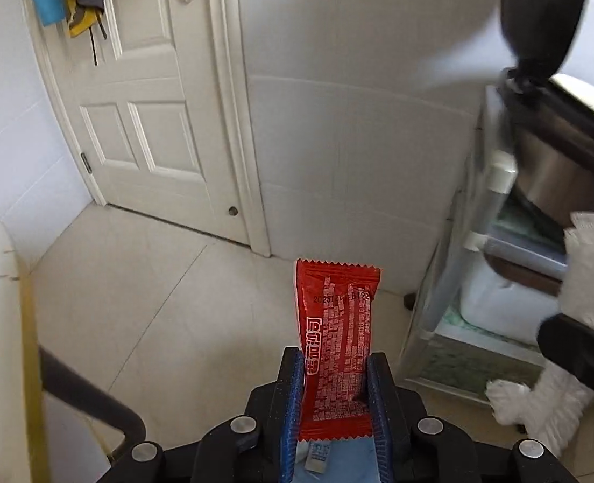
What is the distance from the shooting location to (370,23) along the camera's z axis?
51.7 centimetres

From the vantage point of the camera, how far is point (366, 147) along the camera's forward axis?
715 mm

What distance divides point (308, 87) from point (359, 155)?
0.630 feet

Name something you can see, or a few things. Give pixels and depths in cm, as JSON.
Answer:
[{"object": "red snack wrapper", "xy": [338, 326], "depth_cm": 11.1}]

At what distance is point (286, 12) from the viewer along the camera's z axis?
57.3 cm

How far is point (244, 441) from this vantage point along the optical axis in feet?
0.216

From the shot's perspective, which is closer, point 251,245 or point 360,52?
point 360,52

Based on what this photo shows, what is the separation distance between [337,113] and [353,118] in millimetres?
39

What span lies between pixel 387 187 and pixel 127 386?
0.911 metres

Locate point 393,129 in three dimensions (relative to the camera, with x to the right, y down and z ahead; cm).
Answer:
(19.4, -23.4, 65.2)

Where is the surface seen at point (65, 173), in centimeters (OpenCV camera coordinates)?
(-98.5, -29.4, 116.1)

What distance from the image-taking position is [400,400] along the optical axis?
0.264 ft

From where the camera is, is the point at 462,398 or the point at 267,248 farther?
the point at 267,248

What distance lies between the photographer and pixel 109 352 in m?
0.921

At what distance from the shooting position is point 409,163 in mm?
688

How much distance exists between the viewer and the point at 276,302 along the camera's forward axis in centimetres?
100.1

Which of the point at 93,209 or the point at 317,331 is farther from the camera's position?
the point at 93,209

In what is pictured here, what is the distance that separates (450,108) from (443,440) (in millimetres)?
635
